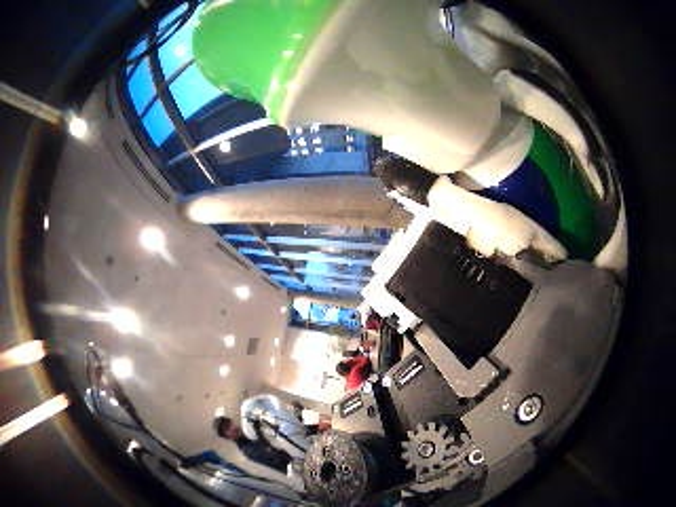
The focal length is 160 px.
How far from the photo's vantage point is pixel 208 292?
3052 mm

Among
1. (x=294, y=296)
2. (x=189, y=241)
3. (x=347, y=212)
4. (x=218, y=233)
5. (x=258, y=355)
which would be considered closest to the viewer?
(x=347, y=212)

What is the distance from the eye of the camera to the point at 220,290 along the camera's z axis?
345.4 centimetres

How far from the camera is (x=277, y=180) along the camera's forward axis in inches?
72.13

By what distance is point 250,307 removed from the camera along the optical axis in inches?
177.32

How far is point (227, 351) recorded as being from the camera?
3.32 meters

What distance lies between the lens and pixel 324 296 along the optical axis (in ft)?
20.56

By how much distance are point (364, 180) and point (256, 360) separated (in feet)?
19.96

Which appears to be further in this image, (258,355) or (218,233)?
(258,355)

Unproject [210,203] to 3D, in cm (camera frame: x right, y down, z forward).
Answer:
(-188.7, -68.4, 195.3)

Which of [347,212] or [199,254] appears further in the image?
[199,254]

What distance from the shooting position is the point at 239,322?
397.9 cm

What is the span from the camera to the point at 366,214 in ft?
5.35

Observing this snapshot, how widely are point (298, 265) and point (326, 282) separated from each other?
3.790 ft

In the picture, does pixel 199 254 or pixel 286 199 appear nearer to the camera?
pixel 286 199

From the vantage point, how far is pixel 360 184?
1.58 metres

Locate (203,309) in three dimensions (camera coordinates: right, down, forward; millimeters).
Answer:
(-3040, 1366, 2865)

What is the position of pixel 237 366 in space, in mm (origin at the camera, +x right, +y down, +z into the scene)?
(-2912, 3428, 3552)

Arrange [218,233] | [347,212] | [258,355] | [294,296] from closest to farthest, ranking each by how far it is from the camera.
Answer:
[347,212] → [218,233] → [258,355] → [294,296]

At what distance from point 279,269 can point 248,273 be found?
1069mm

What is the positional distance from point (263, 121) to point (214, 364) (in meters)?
5.05

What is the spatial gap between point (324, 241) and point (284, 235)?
99.4 centimetres

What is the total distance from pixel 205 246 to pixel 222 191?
1919mm
